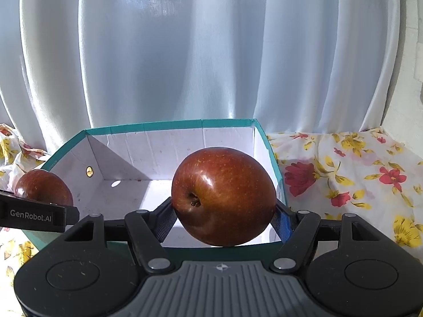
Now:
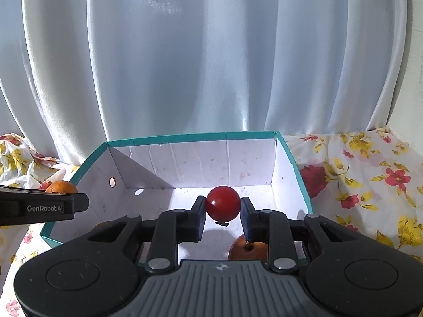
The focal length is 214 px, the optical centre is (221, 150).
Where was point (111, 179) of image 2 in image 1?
[88, 168]
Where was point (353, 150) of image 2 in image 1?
[345, 149]
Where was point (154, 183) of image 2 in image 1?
[131, 175]
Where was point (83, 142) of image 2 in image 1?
[68, 133]
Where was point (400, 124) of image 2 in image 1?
[395, 124]
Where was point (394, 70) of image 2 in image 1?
[388, 67]
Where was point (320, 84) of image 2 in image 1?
[308, 79]
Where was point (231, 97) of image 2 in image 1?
[215, 91]
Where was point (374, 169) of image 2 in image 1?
[367, 168]
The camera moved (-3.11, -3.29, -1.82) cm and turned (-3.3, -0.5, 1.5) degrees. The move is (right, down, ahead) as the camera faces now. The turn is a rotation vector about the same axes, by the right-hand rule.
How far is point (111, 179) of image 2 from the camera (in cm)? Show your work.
In image 1: (88, 168)
Lens distortion: too large to triangulate
Estimated depth: about 33.7 cm
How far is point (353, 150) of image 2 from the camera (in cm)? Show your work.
In image 1: (345, 149)
Lens distortion: too large to triangulate
Estimated depth: about 42.0 cm
